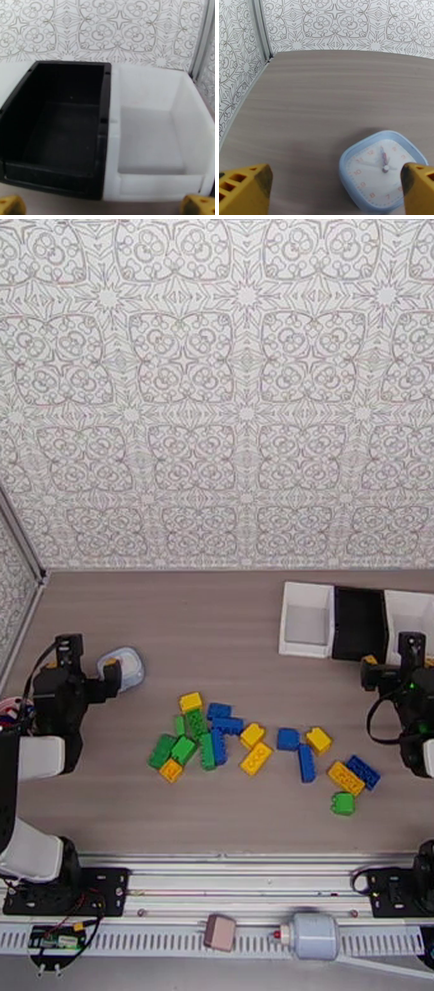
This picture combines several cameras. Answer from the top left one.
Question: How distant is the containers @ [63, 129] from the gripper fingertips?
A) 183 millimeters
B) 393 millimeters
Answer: A) 183 millimeters

